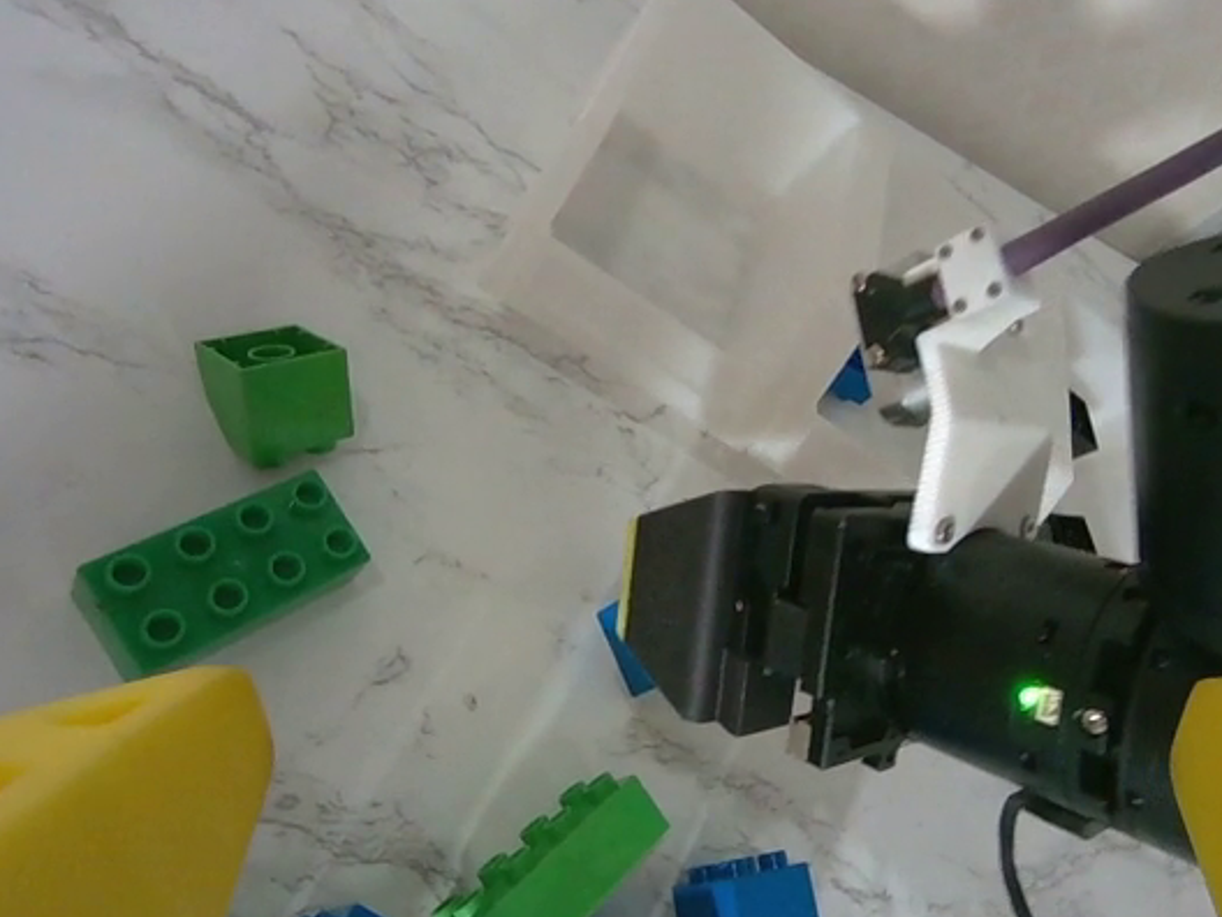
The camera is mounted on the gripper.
In OpenGL-style texture coordinates with v = 0 at the bottom of the image, which has the greater v, the green brick near (x=193, y=587) or the green lego near (x=276, y=385)? the green lego
With image rows numbered from the top starting at zero, is the row number of the green lego near (x=276, y=385) smaller than that of the green brick near (x=193, y=587)? yes
Suppose you stand behind the camera facing the same way. Which shoulder, right or left, is the green lego near (x=276, y=385) farther from? right
